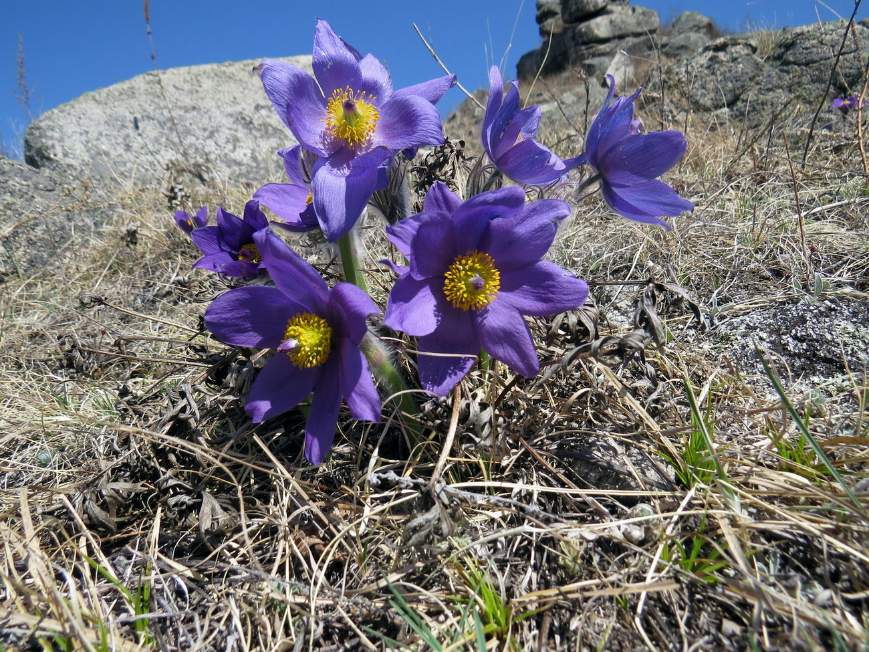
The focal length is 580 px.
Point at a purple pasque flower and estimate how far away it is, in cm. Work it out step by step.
Pixel: (301, 344)
Endpoints: (254, 234), (333, 437)
Apparent size = sqrt((333 - 254)^2 + (437 - 234)^2) = 218 px
True size ≈ 6.1 cm
Distance = focal length * true size / apparent size = 580 * 6.1 / 218 = 16.2 cm
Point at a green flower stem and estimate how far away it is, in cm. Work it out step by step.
Pixel: (376, 344)
Endpoints: (341, 237), (414, 445)
Apparent size = sqrt((414 - 341)^2 + (445 - 237)^2) = 220 px
True size ≈ 6.7 cm
Distance = focal length * true size / apparent size = 580 * 6.7 / 220 = 17.7 cm
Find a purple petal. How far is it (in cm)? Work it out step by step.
Pixel: (323, 414)
Endpoints: (315, 464), (332, 364)
Apparent size = sqrt((332 - 315)^2 + (464 - 364)^2) = 101 px
True size ≈ 2.8 cm
Distance = focal length * true size / apparent size = 580 * 2.8 / 101 = 16.1 cm
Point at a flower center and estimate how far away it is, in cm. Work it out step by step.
Pixel: (472, 281)
Endpoints: (460, 307), (484, 253)
Apparent size = sqrt((484 - 460)^2 + (307 - 253)^2) = 59 px
True size ≈ 1.7 cm
Distance = focal length * true size / apparent size = 580 * 1.7 / 59 = 16.7 cm
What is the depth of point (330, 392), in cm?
16.3
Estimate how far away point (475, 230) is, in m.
0.16
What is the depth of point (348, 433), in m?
0.19
